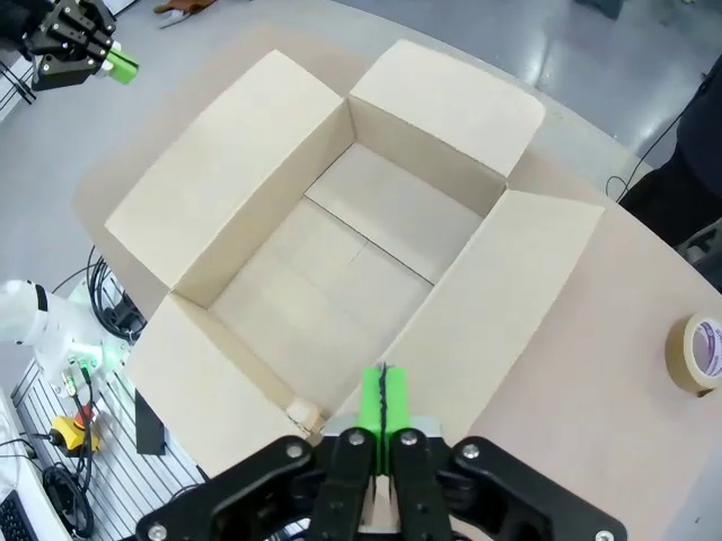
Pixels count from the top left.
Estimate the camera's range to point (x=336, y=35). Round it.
About 1.96 metres.

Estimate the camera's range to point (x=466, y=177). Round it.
About 0.49 metres.

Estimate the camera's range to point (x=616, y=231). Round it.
About 0.51 metres.

